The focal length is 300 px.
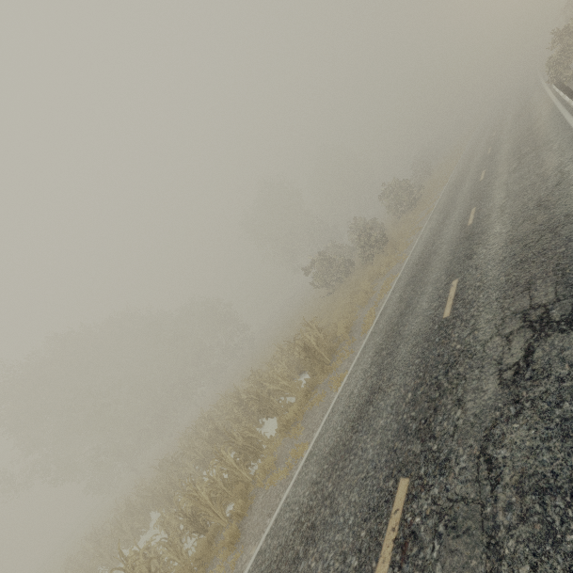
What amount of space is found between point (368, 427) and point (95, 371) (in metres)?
34.4

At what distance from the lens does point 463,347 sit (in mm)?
5810

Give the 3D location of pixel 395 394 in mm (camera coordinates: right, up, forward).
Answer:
(2319, -2303, 6362)

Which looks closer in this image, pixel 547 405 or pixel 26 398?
pixel 547 405

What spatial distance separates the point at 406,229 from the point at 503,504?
21.4 metres

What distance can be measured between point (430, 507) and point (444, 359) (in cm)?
288

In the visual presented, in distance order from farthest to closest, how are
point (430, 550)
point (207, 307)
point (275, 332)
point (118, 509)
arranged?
point (207, 307)
point (275, 332)
point (118, 509)
point (430, 550)

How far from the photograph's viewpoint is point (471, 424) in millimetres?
4279

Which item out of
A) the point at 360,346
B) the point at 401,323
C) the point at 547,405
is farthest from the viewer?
the point at 360,346

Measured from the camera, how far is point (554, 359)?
4.11 m

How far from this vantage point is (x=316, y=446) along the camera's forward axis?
7.49 metres

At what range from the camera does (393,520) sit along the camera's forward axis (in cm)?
403

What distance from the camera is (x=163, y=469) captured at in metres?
18.1

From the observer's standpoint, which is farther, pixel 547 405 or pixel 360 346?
pixel 360 346

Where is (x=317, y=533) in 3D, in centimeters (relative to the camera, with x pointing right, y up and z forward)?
(52, -416, 500)

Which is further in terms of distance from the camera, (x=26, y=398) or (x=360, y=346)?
(x=26, y=398)

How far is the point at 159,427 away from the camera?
104 feet
